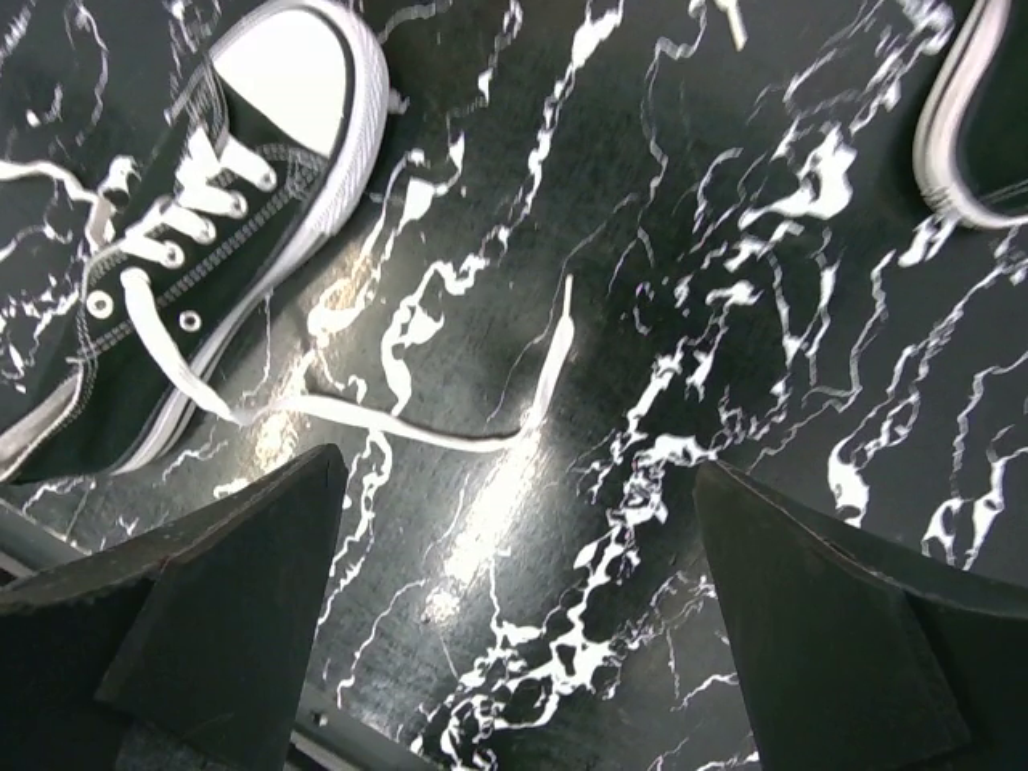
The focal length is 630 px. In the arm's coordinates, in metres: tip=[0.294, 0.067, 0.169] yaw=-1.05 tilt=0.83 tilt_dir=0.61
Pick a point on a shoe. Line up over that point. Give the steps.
Shoe: at (969, 143)
Going straight down, the gripper lands at: (550, 418)
Offset right in the image: about 0.166 m
Offset up in the image: about 0.111 m
Image right, in the arm's axes = (cos(yaw), sin(yaw)) = (cos(-1.05), sin(-1.05)) = (0.498, -0.867)
Image up, in the arm's axes = (-sin(yaw), cos(yaw)) = (0.867, 0.498)
Move = offset right * image right + offset up * image up = 0.166 * (0.498, -0.867) + 0.111 * (0.867, 0.498) = (0.179, -0.089) m
Goal = tip + move = (0.294, 0.067) + (0.179, -0.089) = (0.473, -0.022) m
Length of the move = sqrt(0.179^2 + (-0.089)^2) = 0.200 m
Lined up to begin with (within 0.02 m)? 0.200 >= 0.02, so no
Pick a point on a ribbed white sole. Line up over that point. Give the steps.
Ribbed white sole: at (338, 199)
Going straight down, the gripper lands at: (550, 418)
Offset right in the image: about -0.094 m
Offset up in the image: about 0.101 m
Image right, in the arm's axes = (cos(yaw), sin(yaw)) = (cos(-1.05), sin(-1.05)) = (0.498, -0.867)
Image up, in the arm's axes = (-sin(yaw), cos(yaw)) = (0.867, 0.498)
Move = offset right * image right + offset up * image up = -0.094 * (0.498, -0.867) + 0.101 * (0.867, 0.498) = (0.041, 0.132) m
Goal = tip + move = (0.294, 0.067) + (0.041, 0.132) = (0.335, 0.199) m
Length of the move = sqrt(0.041^2 + 0.132^2) = 0.138 m
Lined up to begin with (within 0.02 m)? 0.138 >= 0.02, so no
